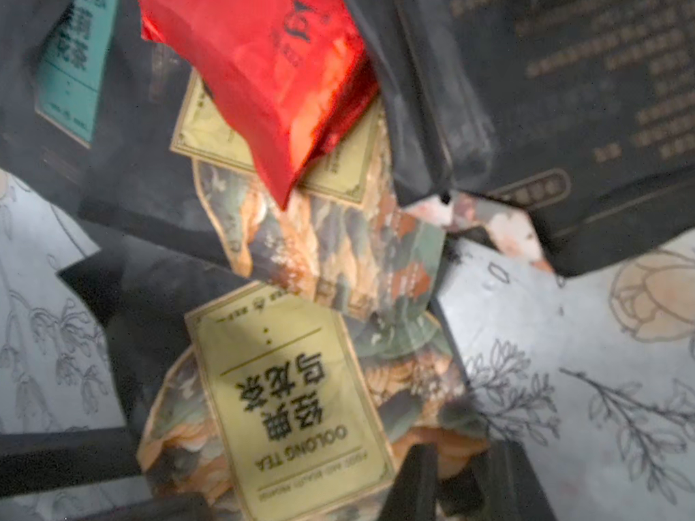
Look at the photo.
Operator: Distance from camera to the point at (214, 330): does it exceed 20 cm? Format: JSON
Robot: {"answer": false}
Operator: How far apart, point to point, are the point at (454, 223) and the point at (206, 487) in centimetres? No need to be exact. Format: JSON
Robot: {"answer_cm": 9}
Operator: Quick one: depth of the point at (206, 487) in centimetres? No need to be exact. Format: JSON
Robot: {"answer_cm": 13}
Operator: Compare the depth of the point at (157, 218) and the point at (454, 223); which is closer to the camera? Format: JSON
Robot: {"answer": "point at (454, 223)"}
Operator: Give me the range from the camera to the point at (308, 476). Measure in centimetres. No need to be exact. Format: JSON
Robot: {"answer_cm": 12}
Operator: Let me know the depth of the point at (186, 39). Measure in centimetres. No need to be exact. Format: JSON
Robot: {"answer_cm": 10}
